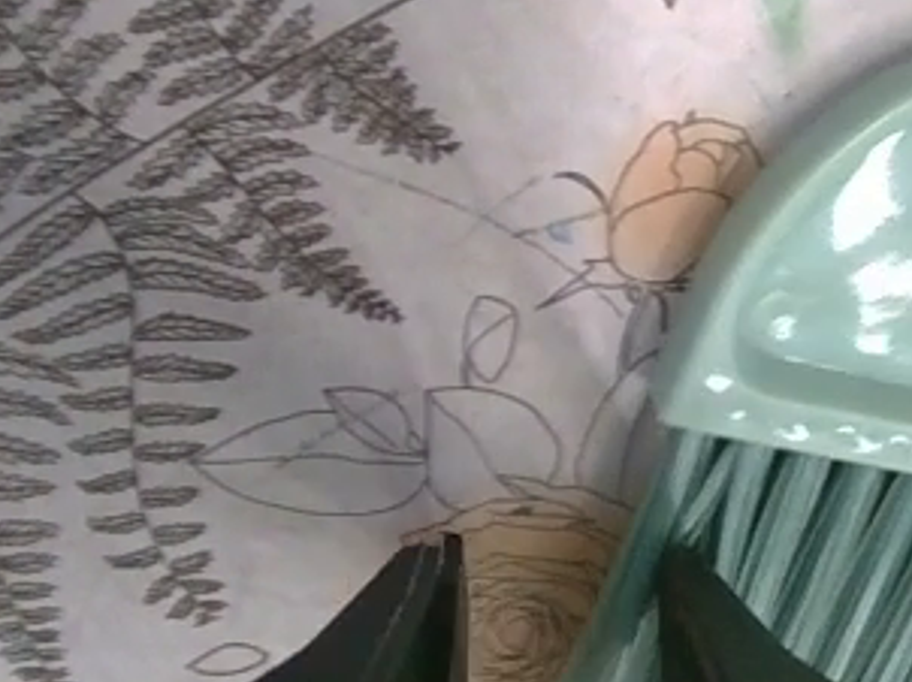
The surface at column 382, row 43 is 0 millimetres above the table.
